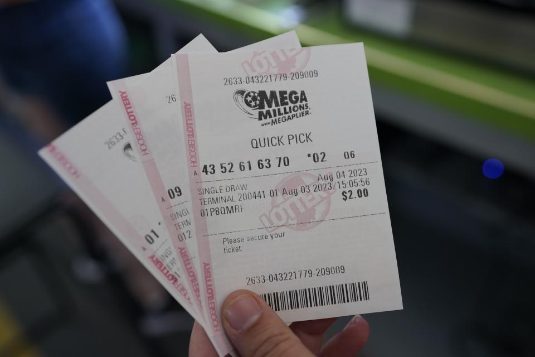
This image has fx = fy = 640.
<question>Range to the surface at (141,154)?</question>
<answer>About 28.0 centimeters.</answer>
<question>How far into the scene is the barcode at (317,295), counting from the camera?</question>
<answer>About 28.1 centimeters.</answer>
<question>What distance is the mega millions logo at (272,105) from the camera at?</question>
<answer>About 27.7 centimeters.</answer>
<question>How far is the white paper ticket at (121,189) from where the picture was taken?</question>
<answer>About 28.3 centimeters.</answer>
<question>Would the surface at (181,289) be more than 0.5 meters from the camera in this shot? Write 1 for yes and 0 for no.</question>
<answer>0</answer>
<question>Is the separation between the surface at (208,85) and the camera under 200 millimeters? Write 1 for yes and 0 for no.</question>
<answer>0</answer>
